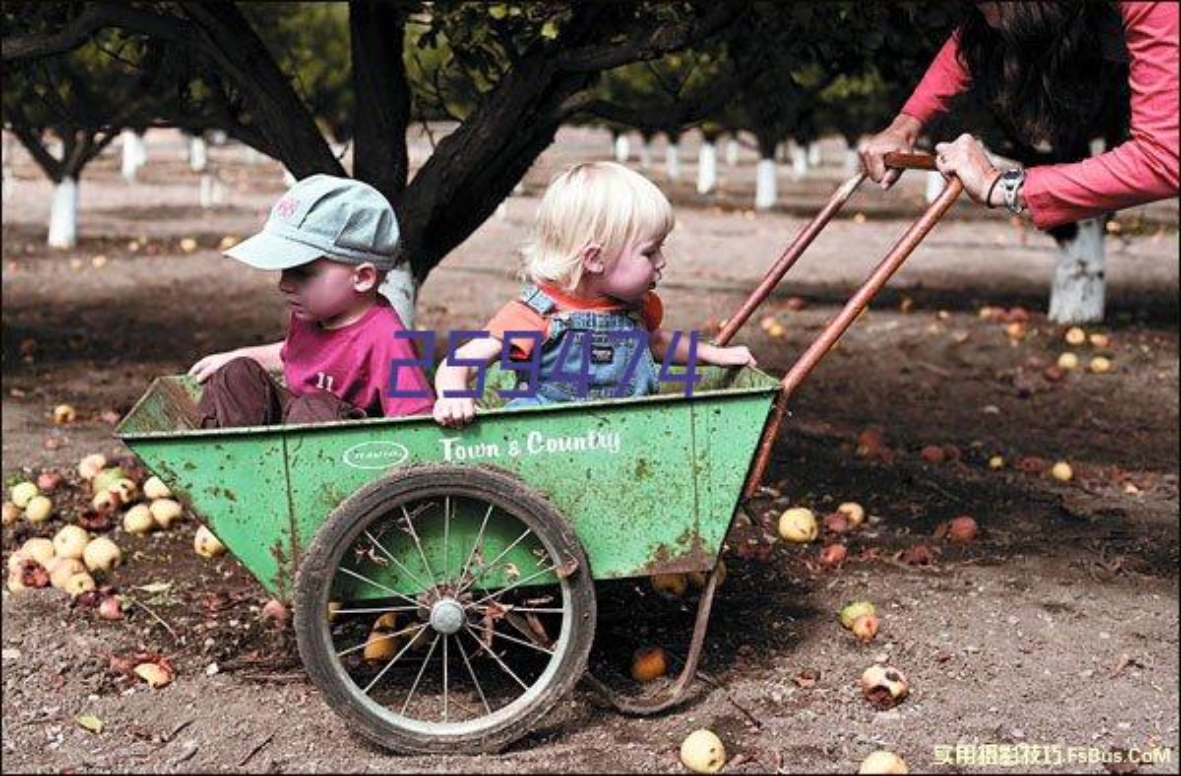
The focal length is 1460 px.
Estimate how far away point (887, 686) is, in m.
4.039
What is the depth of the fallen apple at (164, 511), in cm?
570.7
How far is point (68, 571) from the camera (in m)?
5.066
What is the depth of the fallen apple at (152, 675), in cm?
421.9
